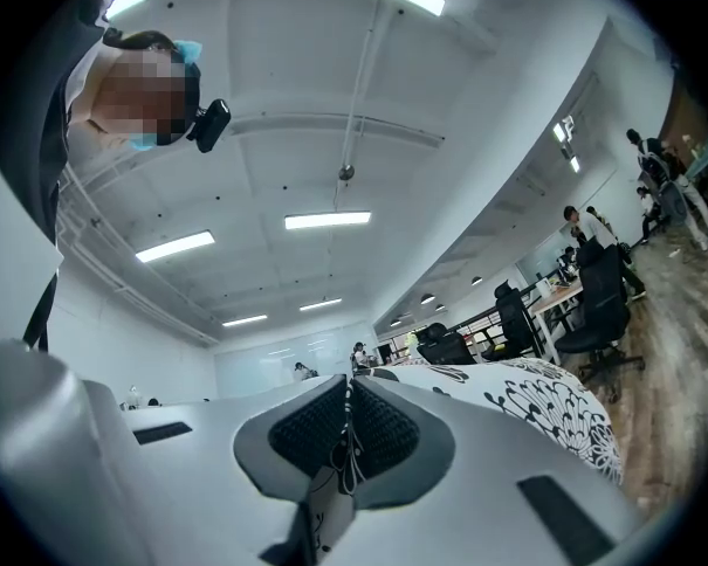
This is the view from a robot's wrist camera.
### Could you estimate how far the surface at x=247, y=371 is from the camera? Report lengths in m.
4.45

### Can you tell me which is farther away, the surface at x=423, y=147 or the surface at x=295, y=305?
surface at x=295, y=305

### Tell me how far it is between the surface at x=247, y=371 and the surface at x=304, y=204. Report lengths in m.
4.93

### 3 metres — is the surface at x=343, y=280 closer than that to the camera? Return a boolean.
false

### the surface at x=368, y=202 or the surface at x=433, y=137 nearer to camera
surface at x=433, y=137

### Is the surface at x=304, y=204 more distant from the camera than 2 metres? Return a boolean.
true

